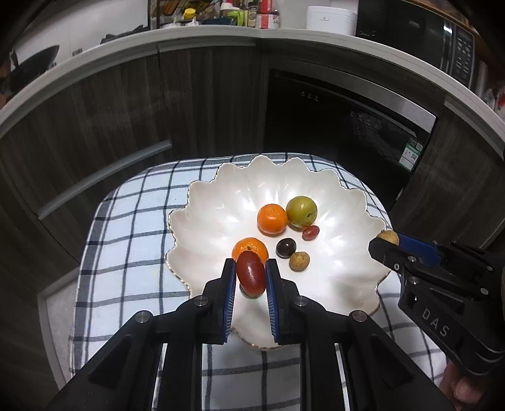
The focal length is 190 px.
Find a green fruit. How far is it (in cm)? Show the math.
Location: (300, 209)
Opposite edges: (298, 196), (306, 226)
Apparent size = sqrt((306 - 298)**2 + (226 - 196)**2) = 31 px
Actual size ~ 4.6 cm
Distance = focal length * actual size / apparent size = 190 * 4.6 / 31 = 28.2 cm
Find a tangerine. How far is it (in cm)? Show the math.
Location: (253, 244)
Opposite edges: (233, 248), (267, 251)
Apparent size = sqrt((267 - 233)**2 + (251 - 248)**2) = 34 px
Actual size ~ 4.2 cm
Distance = focal length * actual size / apparent size = 190 * 4.2 / 34 = 23.5 cm
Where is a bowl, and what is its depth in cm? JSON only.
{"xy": [342, 277], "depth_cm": 23.3}
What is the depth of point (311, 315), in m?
0.068
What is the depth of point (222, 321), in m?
0.070
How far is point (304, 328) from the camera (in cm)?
6.4
